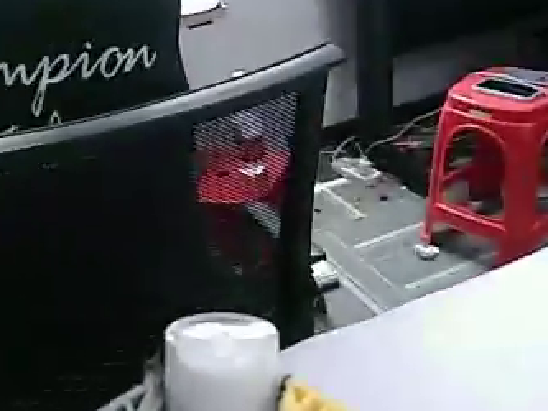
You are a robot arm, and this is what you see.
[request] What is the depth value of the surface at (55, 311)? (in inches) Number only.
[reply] 26.3
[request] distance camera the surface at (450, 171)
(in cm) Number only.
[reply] 190.1
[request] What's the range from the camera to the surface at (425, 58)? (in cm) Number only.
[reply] 218.8
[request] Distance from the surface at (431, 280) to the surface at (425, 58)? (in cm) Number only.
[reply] 76.1
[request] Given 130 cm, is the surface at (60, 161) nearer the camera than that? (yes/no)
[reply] Yes.
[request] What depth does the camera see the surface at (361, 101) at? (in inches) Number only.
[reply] 86.4
